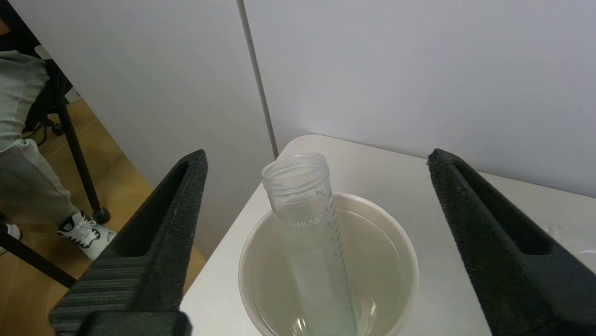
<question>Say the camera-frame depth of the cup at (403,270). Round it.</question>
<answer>14 centimetres</answer>
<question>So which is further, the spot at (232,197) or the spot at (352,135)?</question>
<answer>the spot at (232,197)</answer>
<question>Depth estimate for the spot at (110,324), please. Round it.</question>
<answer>6 centimetres</answer>
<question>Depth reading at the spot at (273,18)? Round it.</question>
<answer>28 centimetres</answer>
